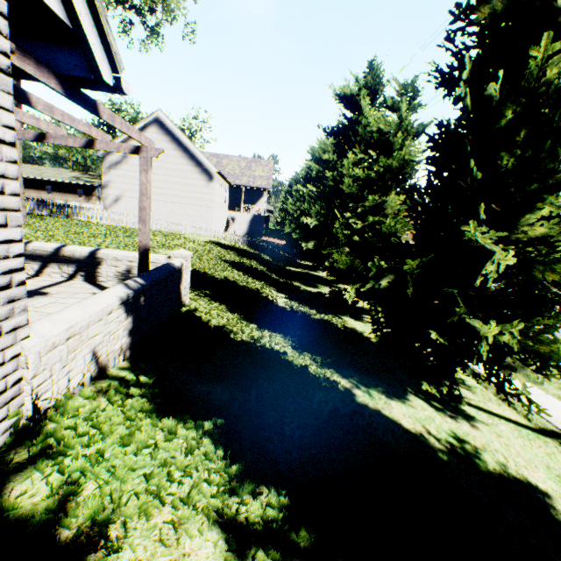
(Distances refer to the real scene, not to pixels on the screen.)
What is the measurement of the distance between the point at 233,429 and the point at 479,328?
4467 mm

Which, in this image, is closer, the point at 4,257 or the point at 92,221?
the point at 4,257

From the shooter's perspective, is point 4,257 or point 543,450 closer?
point 4,257

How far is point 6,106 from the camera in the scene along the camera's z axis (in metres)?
1.99

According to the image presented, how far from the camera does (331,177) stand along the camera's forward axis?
1486 cm

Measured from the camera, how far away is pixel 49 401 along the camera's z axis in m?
2.66

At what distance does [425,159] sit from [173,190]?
981 inches

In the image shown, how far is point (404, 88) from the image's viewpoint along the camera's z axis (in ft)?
33.4

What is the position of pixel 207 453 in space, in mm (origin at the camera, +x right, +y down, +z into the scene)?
(-690, 1632, 2645)

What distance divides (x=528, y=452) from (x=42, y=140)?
33.5ft

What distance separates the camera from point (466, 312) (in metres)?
4.90

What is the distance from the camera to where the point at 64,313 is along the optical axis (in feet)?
9.55

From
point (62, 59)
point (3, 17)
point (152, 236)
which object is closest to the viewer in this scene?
point (3, 17)

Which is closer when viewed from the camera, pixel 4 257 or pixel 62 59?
pixel 4 257

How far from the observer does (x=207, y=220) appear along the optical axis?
2719 centimetres

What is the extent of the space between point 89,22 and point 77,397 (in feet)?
12.2

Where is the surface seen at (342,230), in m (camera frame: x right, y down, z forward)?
(2.55, -2.08, 11.57)

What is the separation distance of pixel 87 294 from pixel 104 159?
25.5 m

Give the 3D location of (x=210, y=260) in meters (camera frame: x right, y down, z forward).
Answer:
(-3.92, -1.11, 15.77)

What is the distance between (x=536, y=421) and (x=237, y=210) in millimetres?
37402

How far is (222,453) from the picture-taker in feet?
9.14

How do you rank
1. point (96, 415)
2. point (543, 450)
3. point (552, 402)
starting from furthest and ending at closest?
point (552, 402) → point (543, 450) → point (96, 415)

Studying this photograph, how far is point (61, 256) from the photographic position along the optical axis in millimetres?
6863
